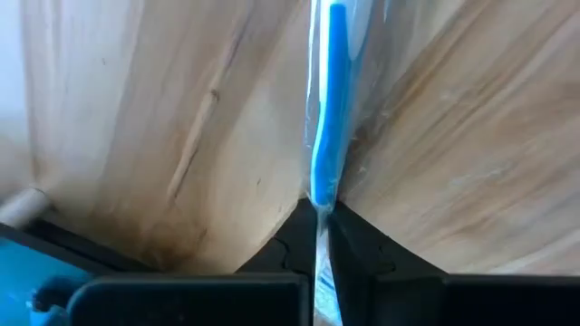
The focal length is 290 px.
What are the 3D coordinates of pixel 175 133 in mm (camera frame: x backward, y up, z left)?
(-81, 9, 32)

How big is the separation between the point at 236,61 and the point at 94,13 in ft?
0.11

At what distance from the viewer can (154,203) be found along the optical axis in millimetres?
102

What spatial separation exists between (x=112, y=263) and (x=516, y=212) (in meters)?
0.14

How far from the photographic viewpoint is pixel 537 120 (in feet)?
0.20

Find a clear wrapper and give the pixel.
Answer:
[328,108]

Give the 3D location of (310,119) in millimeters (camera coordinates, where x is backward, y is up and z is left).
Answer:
(-74, 11, -5)

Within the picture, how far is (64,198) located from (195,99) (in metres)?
0.08

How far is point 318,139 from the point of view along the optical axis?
0.08m

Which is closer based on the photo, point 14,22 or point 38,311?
point 14,22

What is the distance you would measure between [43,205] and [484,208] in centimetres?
15.3

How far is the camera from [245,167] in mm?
84

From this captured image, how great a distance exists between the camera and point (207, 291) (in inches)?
1.38

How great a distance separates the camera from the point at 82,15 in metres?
0.07

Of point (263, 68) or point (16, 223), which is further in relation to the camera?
point (16, 223)

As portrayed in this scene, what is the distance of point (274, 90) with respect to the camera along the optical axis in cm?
6.8

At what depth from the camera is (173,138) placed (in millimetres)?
82
